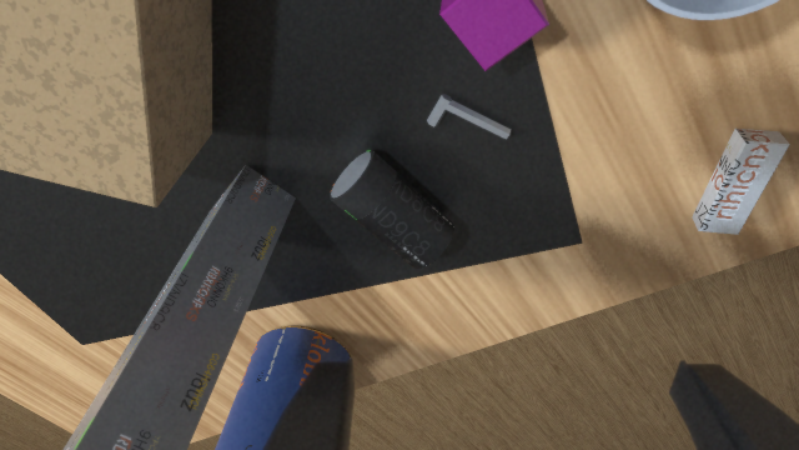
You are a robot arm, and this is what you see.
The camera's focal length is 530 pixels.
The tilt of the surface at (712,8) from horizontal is 88°.
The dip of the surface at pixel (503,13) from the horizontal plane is 0°.
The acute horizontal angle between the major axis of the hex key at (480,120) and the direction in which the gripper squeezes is 26°.
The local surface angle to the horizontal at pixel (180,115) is 90°.
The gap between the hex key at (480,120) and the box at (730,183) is 10 cm.
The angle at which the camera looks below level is 50°.
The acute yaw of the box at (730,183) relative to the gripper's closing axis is 88°.
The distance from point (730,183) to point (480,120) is 12 cm.
